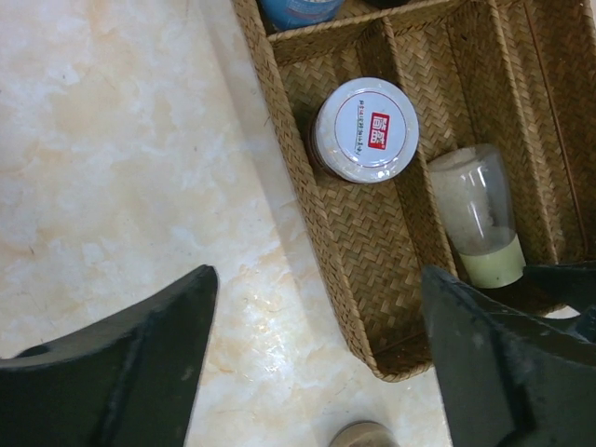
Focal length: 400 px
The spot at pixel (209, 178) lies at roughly thirty-two centimetres from the camera.
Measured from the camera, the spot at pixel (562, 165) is thirty-six centimetres away.
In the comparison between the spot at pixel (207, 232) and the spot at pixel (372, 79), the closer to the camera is the spot at pixel (372, 79).
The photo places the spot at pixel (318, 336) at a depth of thirty-four centimetres.
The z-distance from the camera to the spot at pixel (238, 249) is thirty-two centimetres.
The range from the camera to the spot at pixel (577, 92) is thirty-three centimetres.
